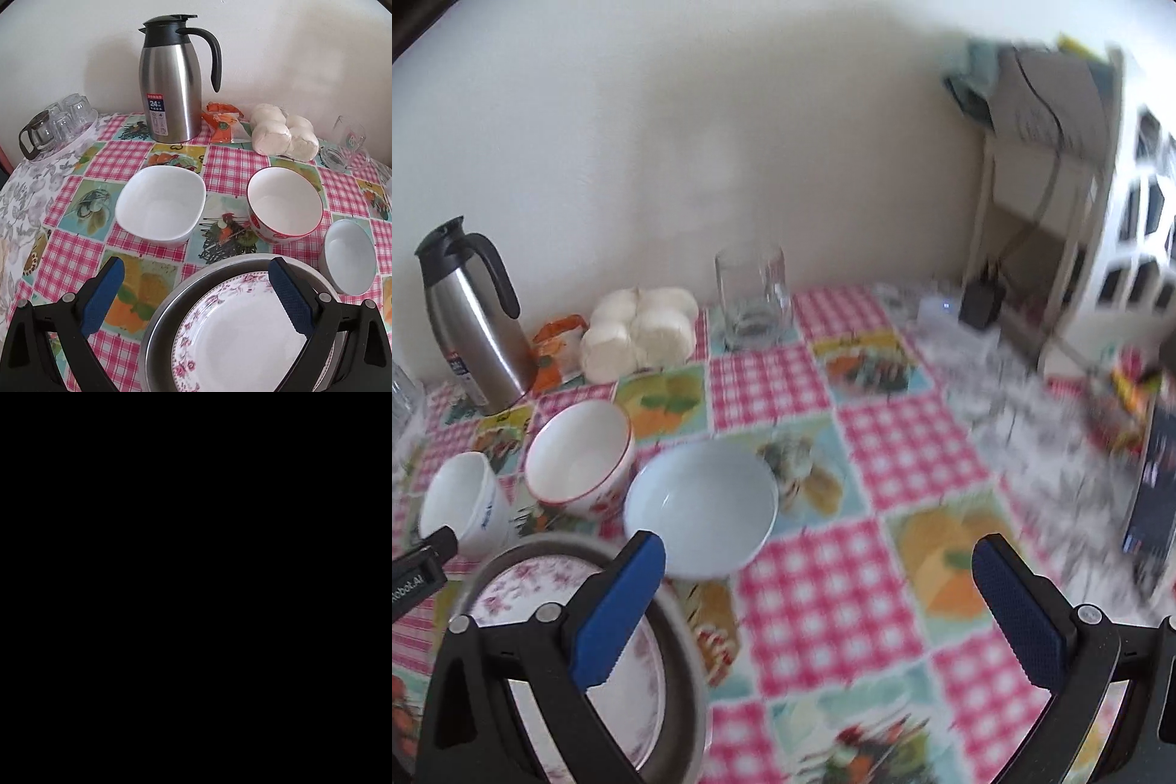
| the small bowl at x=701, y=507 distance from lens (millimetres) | 276 |
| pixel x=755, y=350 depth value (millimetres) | 461 |
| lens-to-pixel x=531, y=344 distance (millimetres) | 457 |
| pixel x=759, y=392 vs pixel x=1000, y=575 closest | pixel x=1000, y=575 |
